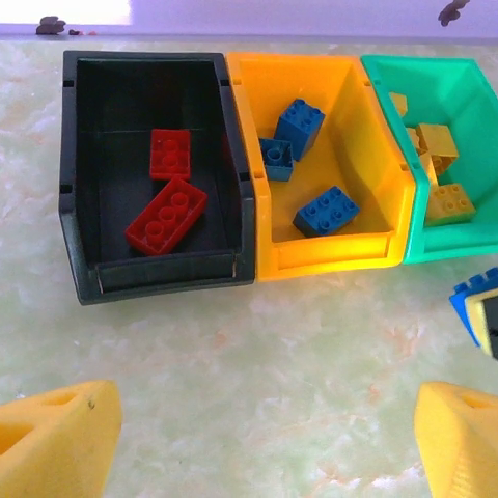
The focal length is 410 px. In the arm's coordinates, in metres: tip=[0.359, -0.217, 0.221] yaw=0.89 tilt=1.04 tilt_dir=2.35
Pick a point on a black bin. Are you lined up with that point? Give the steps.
Black bin: pixel (77, 176)
Spot straight below the gripper: (208, 441)
Gap right in the image ≈ -0.100 m
Gap up in the image ≈ 0.143 m
Image right, in the arm's axes = (cos(yaw), sin(yaw)) = (cos(0.89), sin(0.89)) = (0.629, 0.777)
Image up, in the arm's axes = (-sin(yaw), cos(yaw)) = (-0.777, 0.629)
Move = gap right × image right + gap up × image up = -0.100 × (0.629, 0.777) + 0.143 × (-0.777, 0.629) = (-0.174, 0.012) m
Goal = tip + move = (0.359, -0.217) + (-0.174, 0.012) = (0.185, -0.205) m
Length of the move = √((-0.174)² + 0.012²) = 0.174 m
Lined up (within 0.02 m)? 0.174 ≥ 0.02, so no
